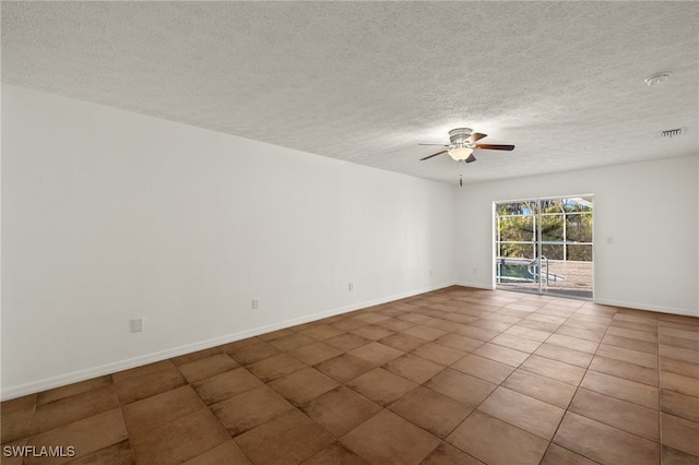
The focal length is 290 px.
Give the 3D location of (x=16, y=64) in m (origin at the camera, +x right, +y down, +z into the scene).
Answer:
(-2.50, -1.26, 2.20)

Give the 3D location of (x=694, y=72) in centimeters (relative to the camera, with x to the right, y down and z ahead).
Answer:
(269, -125, 229)

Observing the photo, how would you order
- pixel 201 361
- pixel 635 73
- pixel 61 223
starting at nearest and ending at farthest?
pixel 635 73, pixel 61 223, pixel 201 361

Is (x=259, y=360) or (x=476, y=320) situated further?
(x=476, y=320)

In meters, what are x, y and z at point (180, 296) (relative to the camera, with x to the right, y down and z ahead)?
(-1.95, 0.74, 3.38)

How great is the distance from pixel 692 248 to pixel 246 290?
7.07m

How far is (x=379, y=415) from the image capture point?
2.26 metres

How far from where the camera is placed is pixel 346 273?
5188mm

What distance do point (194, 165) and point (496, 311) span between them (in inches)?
205

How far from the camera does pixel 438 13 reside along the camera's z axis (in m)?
1.68

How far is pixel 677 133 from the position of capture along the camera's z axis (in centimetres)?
369

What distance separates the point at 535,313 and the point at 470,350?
7.70 ft

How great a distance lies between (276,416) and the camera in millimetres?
2266

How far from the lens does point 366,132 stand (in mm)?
3688

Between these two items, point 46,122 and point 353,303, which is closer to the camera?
point 46,122

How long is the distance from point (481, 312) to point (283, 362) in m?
3.56

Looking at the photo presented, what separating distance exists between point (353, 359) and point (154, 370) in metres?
2.06

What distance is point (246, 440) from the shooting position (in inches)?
78.7

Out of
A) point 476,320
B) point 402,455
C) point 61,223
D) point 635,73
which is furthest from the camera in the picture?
point 476,320

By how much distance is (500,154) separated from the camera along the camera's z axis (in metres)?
4.65

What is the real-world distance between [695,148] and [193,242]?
726cm

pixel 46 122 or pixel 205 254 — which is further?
pixel 205 254

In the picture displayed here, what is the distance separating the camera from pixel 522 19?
5.63ft
